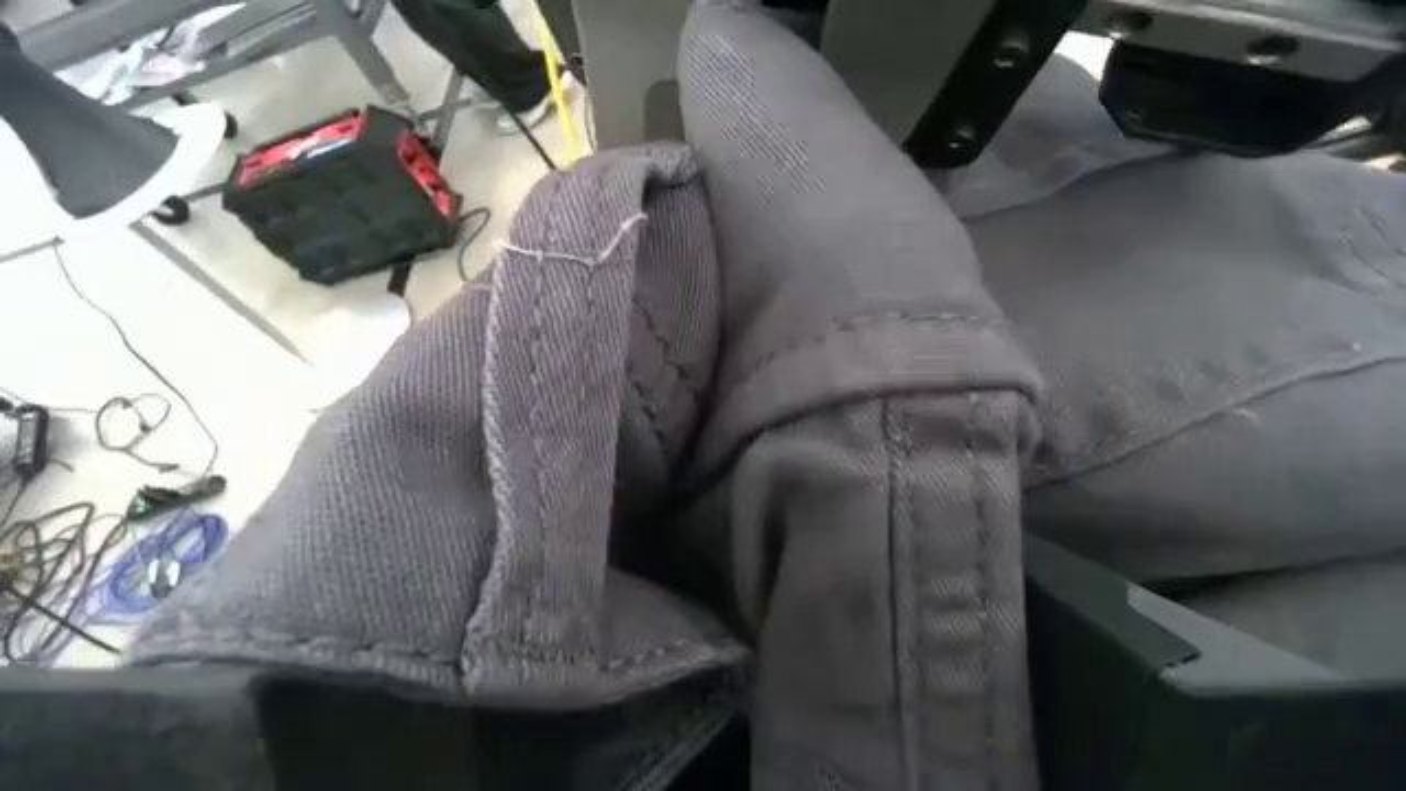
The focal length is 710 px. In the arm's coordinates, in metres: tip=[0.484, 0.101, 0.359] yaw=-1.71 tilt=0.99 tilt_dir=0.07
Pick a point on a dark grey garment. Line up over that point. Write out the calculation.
Dark grey garment: pixel (699, 315)
Going straight down, the gripper lands at: (774, 526)
Error right in the image ≈ 0.002 m
Error up in the image ≈ 0.005 m
Image right, in the arm's axes = (cos(yaw), sin(yaw)) = (cos(-1.71), sin(-1.71)) = (-0.139, -0.990)
Image up, in the arm's axes = (-sin(yaw), cos(yaw)) = (0.990, -0.139)
Move = error right × image right + error up × image up = 0.002 × (-0.139, -0.990) + 0.005 × (0.990, -0.139) = (0.005, -0.003) m
New position = tip + move = (0.484, 0.101) + (0.005, -0.003) = (0.489, 0.098) m
Length of the move = √(0.005² + (-0.003)²) = 0.006 m
Lined up to begin with (within 0.02 m)? 0.006 < 0.02, so yes
